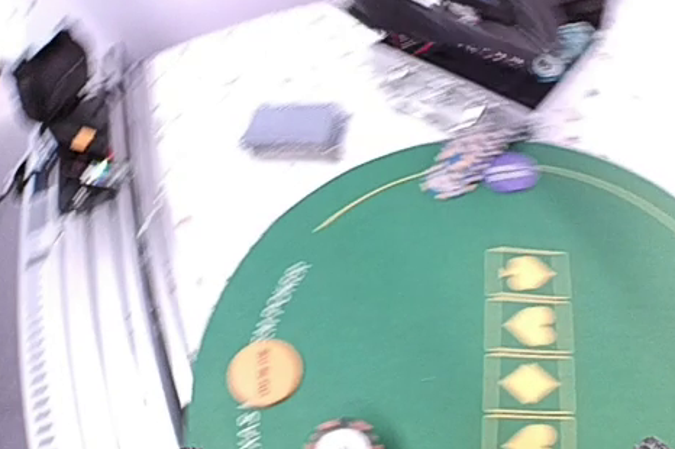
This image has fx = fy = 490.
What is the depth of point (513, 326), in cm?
34.9
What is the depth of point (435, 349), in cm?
33.8
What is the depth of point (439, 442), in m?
0.298
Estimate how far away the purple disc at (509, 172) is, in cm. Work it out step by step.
True span: about 5.0 cm
Edge pixels: (485, 172), (538, 172)
Span in the image = 538 - 485 = 53 px
Depth = focal length * true span / span in the image = 490 * 5.0 / 53 = 46.2 cm
